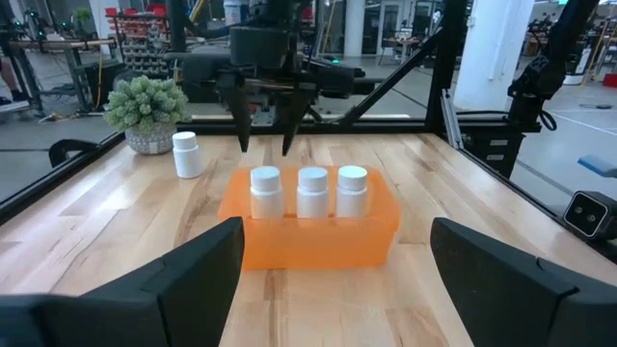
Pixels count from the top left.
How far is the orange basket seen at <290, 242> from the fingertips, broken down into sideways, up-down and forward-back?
Left 3.2 cm, down 12.1 cm and forward 18.6 cm.

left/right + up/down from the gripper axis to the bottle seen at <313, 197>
Left 0.8 cm and down 9.3 cm.

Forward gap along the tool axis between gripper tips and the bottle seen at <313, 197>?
Approx. 24.0 cm.

